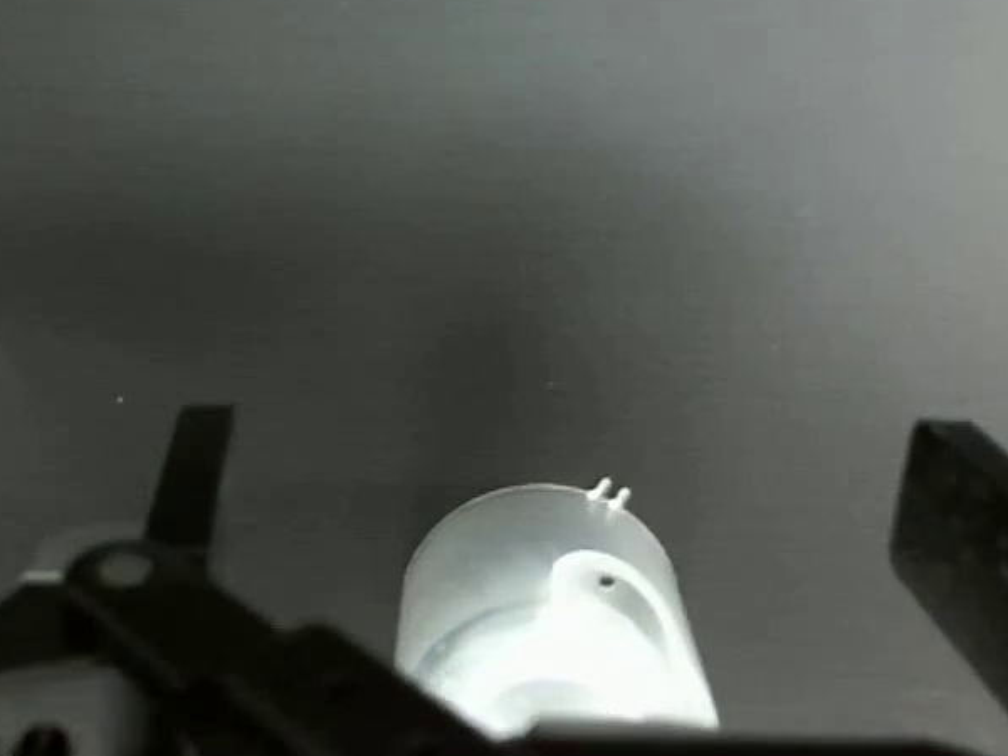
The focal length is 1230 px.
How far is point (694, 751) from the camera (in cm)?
9.5
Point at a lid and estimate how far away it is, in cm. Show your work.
Position in the image: (506, 580)
Edge pixels: (398, 614), (682, 602)
Size in pixels = √((682 − 398)² + (614 − 602)²) = 284 px
Real size ≈ 5.5 cm
Depth = focal length × real size / size in pixels = 1230 × 5.5 / 284 = 23.8 cm
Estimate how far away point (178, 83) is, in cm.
24.7
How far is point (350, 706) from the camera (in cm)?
8.9
